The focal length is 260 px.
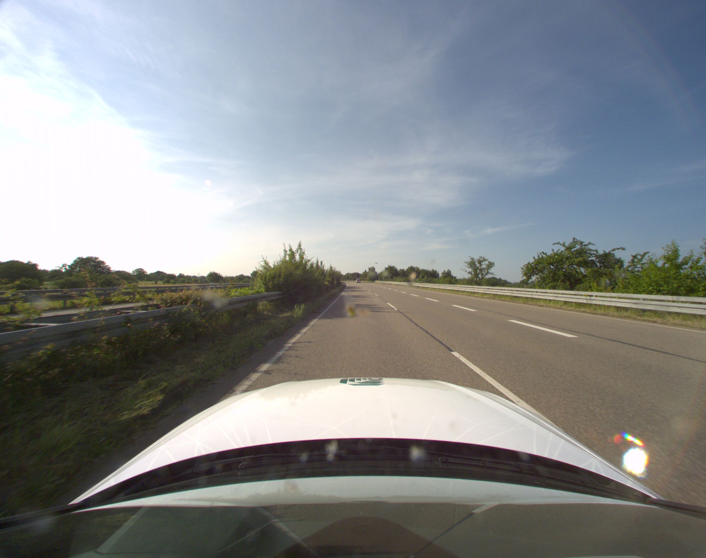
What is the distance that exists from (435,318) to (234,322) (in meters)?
7.28

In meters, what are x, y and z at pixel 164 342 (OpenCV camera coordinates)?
(-3.35, 1.11, 4.58)

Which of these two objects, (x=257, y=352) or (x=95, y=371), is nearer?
(x=95, y=371)

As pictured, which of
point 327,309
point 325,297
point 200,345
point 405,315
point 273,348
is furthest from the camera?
point 325,297

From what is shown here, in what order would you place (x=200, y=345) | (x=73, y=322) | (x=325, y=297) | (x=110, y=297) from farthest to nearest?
(x=325, y=297) → (x=200, y=345) → (x=110, y=297) → (x=73, y=322)

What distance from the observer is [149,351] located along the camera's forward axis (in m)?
4.29

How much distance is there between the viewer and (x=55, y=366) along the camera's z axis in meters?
3.03

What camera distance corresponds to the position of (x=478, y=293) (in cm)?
2355

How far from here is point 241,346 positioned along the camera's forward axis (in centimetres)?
545

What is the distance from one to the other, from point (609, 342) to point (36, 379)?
10114mm

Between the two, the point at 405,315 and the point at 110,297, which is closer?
the point at 110,297

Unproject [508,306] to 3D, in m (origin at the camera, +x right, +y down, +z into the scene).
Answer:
(8.57, 1.63, 14.97)

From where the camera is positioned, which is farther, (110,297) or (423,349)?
(423,349)

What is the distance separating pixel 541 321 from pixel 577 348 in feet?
13.5

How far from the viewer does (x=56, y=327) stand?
3.04 metres

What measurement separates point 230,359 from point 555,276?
1406 inches

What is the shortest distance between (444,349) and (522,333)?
3.35m

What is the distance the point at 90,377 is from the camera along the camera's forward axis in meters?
3.34

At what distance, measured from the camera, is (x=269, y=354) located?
5571 millimetres

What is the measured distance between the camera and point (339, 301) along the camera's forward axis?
64.3 ft

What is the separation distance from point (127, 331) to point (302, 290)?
419 inches

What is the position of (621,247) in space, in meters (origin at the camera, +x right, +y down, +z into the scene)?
(28.40, -3.16, 28.51)

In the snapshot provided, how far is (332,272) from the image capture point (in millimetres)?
37704
